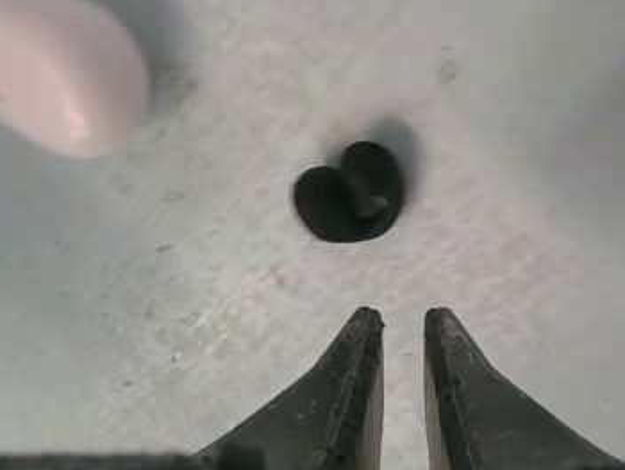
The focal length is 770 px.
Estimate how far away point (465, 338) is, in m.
0.123
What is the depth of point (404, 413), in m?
0.212
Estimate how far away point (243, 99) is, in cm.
18.5
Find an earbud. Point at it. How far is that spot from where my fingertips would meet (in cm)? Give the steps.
Where the fingertips would meet: pixel (400, 321), depth ≈ 14.9 cm
Earbud: pixel (349, 195), depth ≈ 17.7 cm
Ahead = object depth - fingertip depth = 17.7 - 14.9 = 2.8 cm
Right of the fingertips ≈ -1.2 cm
Down from the fingertips ≈ -2.5 cm
Total distance = √(ahead² + right² + down²) = √(2.8² + (-1.2)² + (-2.5)²) = 3.9 cm
